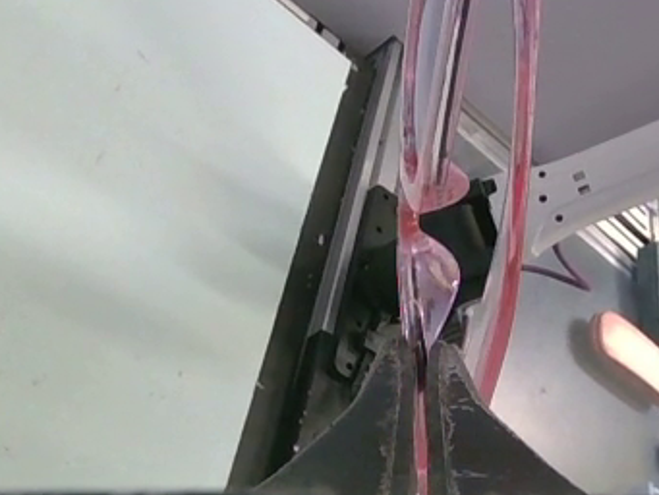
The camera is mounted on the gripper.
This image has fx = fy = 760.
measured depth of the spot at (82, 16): 58.2 centimeters.
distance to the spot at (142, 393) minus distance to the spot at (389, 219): -20.0 centimeters.
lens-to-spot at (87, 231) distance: 51.5 centimeters.
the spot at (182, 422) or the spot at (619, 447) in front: The spot at (182, 422).
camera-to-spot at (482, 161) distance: 84.8 centimeters.
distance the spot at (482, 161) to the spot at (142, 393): 49.7 centimeters.
